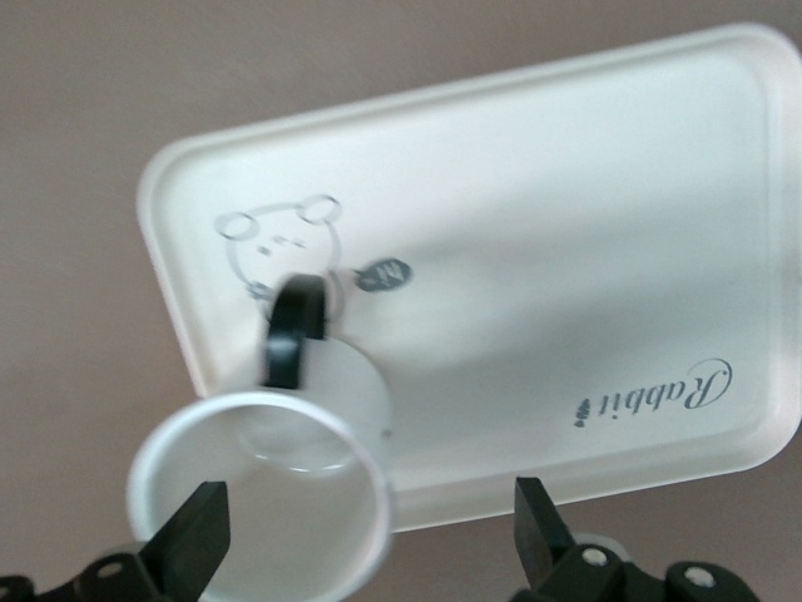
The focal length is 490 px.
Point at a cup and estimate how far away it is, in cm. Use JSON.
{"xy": [298, 454], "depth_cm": 26.1}
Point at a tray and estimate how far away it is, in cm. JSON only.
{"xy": [555, 247], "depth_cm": 24.1}
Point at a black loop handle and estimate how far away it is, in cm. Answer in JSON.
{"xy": [298, 310], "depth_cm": 18.2}
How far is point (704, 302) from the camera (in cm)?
25.0
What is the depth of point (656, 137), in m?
0.23
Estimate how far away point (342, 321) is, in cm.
24.9
